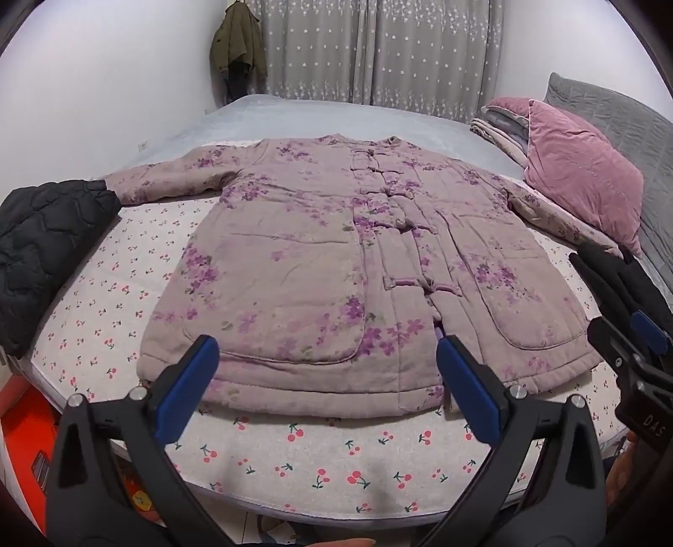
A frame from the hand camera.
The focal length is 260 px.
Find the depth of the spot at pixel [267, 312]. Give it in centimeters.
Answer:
22.7 centimeters
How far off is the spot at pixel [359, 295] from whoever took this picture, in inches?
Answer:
9.8 inches
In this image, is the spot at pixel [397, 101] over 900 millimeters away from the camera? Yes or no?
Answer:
yes
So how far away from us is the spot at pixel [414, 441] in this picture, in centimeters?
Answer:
16.3 centimeters
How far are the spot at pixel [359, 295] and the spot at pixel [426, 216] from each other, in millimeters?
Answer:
206 millimeters
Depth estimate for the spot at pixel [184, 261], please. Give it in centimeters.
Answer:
26.8 centimeters
